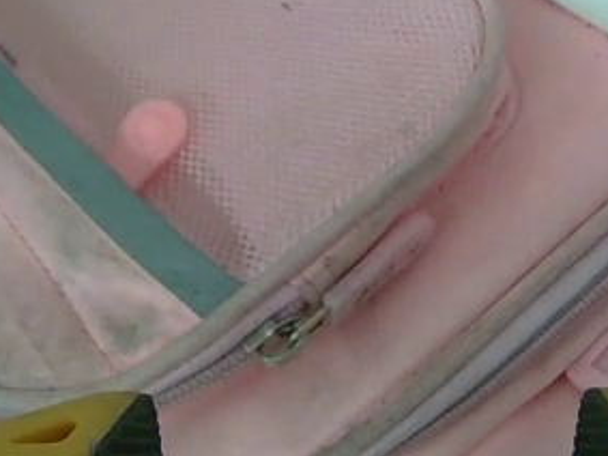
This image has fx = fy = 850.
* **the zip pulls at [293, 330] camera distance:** 16.4 cm
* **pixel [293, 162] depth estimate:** 17.7 cm
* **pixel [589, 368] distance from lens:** 17.6 cm
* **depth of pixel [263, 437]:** 16.8 cm
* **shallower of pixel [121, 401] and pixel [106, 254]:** pixel [121, 401]
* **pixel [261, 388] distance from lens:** 17.1 cm
